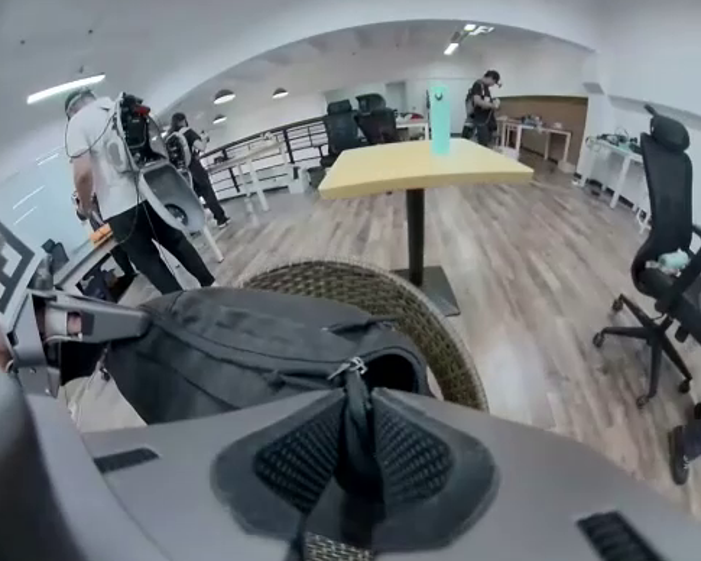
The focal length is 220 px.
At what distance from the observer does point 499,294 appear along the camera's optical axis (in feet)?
3.573

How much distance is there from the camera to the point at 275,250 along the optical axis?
6.293 feet

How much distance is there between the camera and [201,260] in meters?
1.478

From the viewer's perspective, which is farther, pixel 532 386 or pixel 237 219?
pixel 237 219

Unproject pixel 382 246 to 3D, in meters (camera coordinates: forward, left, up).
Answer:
(1.655, -0.245, 0.264)

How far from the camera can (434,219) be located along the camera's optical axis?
1878mm

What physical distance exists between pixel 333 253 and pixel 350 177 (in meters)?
1.102

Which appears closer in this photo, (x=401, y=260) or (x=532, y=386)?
(x=532, y=386)

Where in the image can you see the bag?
(230, 337)

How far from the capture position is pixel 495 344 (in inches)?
34.10

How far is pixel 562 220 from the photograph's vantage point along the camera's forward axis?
1.575m

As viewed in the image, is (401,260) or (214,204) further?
(214,204)

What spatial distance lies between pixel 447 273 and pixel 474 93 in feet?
10.703

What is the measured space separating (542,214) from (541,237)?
1.847 feet

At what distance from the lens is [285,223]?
2.368m

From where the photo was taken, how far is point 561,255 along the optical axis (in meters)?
1.225

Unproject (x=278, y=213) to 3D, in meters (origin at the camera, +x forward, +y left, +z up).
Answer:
(2.700, 0.941, 0.869)

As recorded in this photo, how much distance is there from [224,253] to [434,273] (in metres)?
2.008
